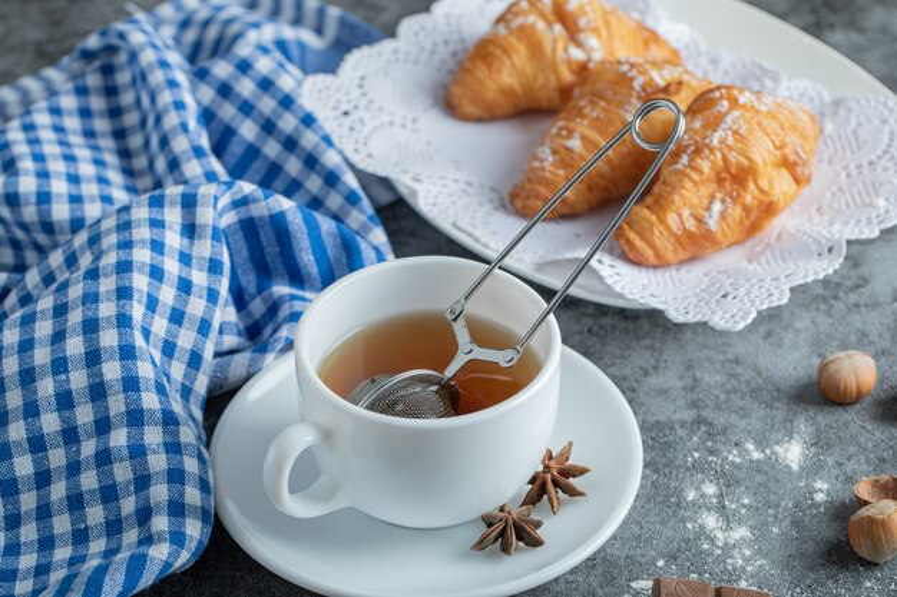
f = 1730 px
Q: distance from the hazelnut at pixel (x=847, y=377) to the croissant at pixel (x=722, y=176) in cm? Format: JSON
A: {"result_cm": 11.3}
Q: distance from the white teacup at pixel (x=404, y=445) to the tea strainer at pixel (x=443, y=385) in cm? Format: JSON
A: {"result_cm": 4.9}
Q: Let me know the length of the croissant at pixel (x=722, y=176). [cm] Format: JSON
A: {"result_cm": 9.6}
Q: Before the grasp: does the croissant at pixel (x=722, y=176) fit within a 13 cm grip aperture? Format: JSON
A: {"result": true}
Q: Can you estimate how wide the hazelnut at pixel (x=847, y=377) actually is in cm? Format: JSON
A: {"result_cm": 2.0}
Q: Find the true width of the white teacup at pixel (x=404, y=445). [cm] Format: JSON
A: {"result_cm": 8.9}
